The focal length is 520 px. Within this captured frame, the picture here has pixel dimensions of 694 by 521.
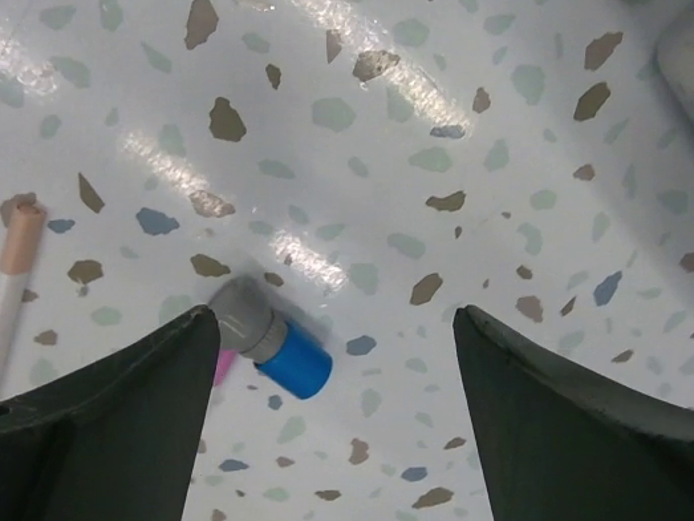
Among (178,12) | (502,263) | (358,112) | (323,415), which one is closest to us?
(178,12)

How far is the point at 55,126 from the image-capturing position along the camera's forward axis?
217mm

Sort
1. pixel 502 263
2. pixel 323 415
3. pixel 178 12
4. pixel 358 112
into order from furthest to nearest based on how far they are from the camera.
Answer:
pixel 323 415 → pixel 502 263 → pixel 358 112 → pixel 178 12

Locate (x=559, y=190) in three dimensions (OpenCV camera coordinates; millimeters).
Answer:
(106, -35, 261)

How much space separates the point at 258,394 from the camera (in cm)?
28.4

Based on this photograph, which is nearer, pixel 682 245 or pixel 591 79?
pixel 591 79

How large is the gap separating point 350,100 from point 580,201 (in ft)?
0.421

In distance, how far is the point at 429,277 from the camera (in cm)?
27.0

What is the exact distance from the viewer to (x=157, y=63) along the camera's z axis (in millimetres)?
213

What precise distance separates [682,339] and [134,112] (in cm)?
32.3

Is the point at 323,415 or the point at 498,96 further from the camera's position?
the point at 323,415

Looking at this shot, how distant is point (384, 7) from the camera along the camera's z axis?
0.711ft

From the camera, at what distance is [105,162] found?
0.226 meters

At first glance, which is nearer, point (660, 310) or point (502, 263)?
point (502, 263)

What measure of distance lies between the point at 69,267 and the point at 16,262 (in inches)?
0.86

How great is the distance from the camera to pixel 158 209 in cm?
23.7

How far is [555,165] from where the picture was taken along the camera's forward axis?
0.255m

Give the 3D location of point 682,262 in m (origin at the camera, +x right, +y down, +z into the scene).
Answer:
(0.185, 0.001, 0.288)

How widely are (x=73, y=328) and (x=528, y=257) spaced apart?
0.233 meters

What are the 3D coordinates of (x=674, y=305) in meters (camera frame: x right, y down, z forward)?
(0.187, 0.025, 0.299)

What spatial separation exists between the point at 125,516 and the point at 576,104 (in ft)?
0.799

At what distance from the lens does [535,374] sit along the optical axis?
0.309 ft

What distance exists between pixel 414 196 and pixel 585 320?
0.421 ft
